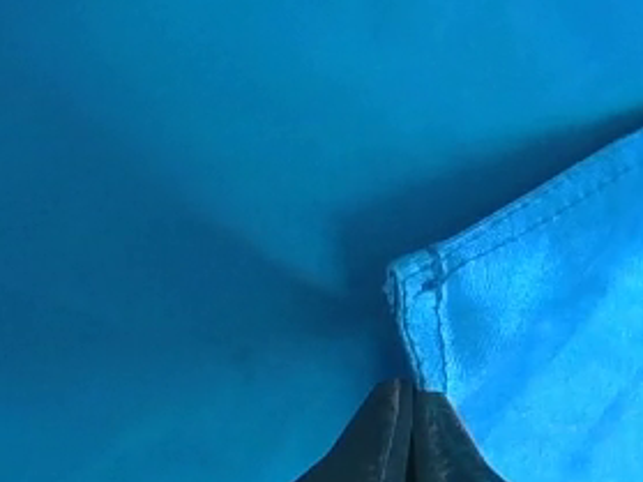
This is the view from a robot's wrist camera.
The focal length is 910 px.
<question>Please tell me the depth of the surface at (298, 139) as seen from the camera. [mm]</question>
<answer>140 mm</answer>
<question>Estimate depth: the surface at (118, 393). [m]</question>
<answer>0.150 m</answer>
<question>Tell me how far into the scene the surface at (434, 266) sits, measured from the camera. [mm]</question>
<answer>162 mm</answer>
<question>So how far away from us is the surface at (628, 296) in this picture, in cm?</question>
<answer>18.7 cm</answer>
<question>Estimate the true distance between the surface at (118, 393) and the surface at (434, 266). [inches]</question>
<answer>2.3 in</answer>
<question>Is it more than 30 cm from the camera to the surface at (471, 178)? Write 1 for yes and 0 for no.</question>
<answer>0</answer>
